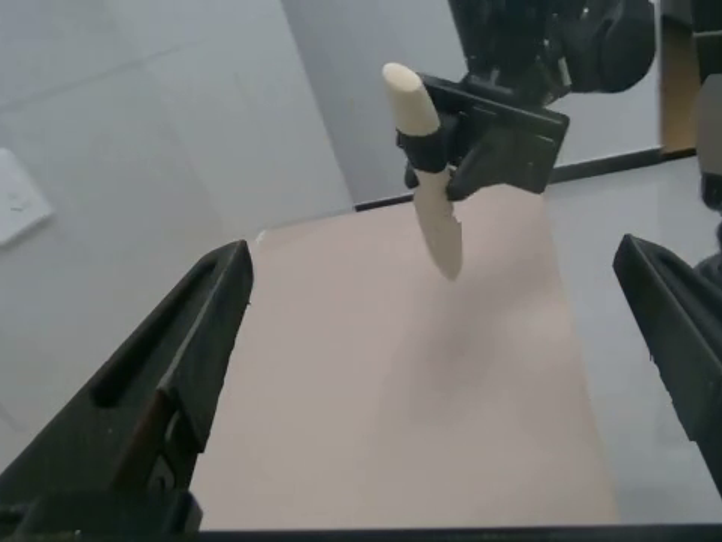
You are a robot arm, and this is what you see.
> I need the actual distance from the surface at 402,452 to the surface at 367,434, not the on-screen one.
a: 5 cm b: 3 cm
a
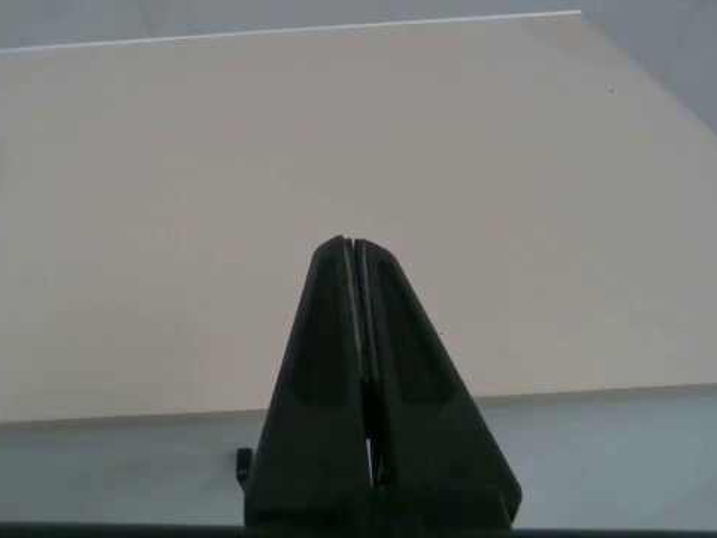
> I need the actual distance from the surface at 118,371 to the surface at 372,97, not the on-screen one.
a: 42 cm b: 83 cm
a
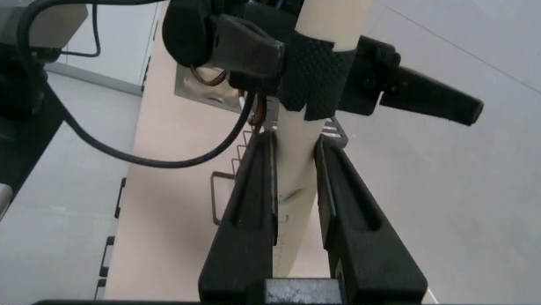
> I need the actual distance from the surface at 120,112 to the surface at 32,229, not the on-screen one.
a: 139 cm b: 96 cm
b
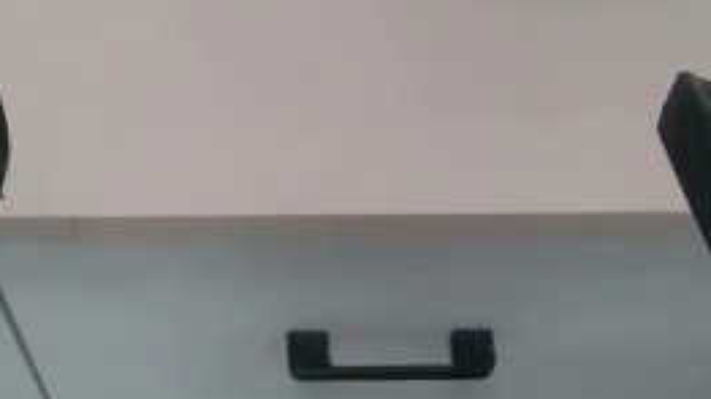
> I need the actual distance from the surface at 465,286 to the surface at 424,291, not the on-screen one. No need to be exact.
2 cm
